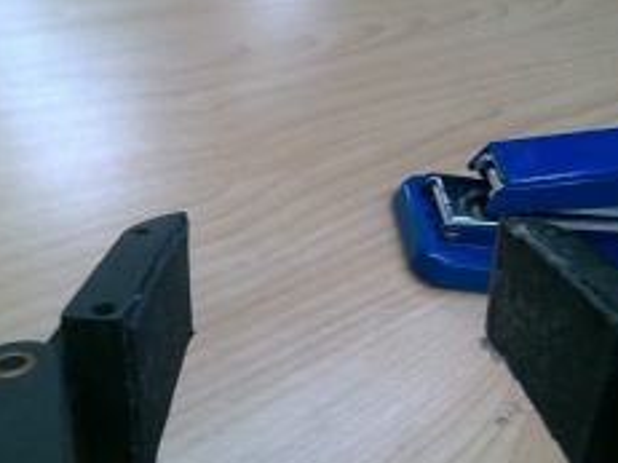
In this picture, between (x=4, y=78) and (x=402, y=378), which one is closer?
(x=402, y=378)

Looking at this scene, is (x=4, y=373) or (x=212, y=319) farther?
(x=212, y=319)

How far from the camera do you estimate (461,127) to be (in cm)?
27.8

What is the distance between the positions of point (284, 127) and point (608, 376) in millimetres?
194

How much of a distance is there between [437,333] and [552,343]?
9.8cm

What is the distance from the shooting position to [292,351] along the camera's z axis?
0.544ft

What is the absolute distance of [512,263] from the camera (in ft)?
0.321

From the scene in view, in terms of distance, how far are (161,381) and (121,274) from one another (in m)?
0.018

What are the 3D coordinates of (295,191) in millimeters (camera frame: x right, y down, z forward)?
(-5, -15, 219)

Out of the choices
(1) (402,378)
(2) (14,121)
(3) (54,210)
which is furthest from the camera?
(2) (14,121)

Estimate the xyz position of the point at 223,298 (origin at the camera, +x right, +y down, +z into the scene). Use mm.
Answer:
(-26, 20, 175)

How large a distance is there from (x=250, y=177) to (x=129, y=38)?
4.55 inches

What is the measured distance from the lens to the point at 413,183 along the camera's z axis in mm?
214

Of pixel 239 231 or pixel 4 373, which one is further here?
pixel 239 231

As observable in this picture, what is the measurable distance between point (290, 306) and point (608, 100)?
9.74 inches

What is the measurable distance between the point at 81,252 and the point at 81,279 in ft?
0.036

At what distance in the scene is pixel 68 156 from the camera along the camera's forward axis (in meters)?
0.209

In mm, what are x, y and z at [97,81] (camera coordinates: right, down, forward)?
(-91, -65, 248)

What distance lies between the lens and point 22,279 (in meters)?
0.166

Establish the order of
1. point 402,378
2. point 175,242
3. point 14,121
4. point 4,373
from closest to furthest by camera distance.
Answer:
point 4,373 < point 175,242 < point 402,378 < point 14,121

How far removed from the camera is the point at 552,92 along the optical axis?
0.324m

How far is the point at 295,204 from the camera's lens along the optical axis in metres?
0.213

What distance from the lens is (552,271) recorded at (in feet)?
0.280
